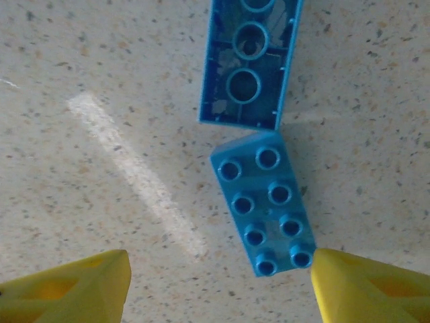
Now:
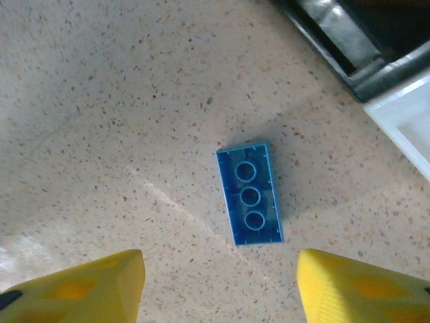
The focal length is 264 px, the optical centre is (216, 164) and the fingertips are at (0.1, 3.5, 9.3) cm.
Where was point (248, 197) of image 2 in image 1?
[246, 43]
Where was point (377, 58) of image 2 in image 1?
out of view
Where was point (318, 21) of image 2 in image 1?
out of view
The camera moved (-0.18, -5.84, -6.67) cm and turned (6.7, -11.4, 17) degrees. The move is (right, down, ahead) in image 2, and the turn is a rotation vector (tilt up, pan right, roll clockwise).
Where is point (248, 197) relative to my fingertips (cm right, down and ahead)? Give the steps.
In image 1: (246, 43)
Lens distortion: small
Corrected for the turn = (246, 43) rotated by (-6.7, 11.4, -17) degrees = (265, 64)
Disparity in y = 64 - 197 = -133 px
Pixels from centre = 64 - 164 = -100 px
Depth = (focal length · move down - pixels from centre · move ahead) / disparity = (264 · (-5.84) - (-100) · (-6.67)) / (-133) = (-1541.76 - 667) / (-133) = -2208.76 / (-133) = 16.6 cm
Right of the camera = (x - centre x) · depth / focal length = (248 - 216) · 16.6 / 264 = 2.0 cm
Down from the camera = (y - centre y) · depth / focal length = (197 - 164) · 16.6 / 264 = 2.1 cm
From the fingertips = (right, down, depth) - fingertips = (2.0, 2.1, 16.6) - (0.1, 3.5, 9.3) = (1.9, -1.4, 7.3) cm
Between the fingers? no
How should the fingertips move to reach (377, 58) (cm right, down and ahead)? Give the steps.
In image 1: out of view, so can't triangulate
Depth ≈ 11.3 cm
Right of the camera = (x - centre x) · depth / focal length = (377 - 216) · 11.3 / 264 = 6.9 cm
Down from the camera = (y - centre y) · depth / focal length = (58 - 164) · 11.3 / 264 = -4.5 cm
From the fingertips = (right, down, depth) - fingertips = (6.9, -4.5, 11.3) - (0.1, 3.5, 9.3) = (6.8, -8.0, 2.0) cm
Between the fingers? no
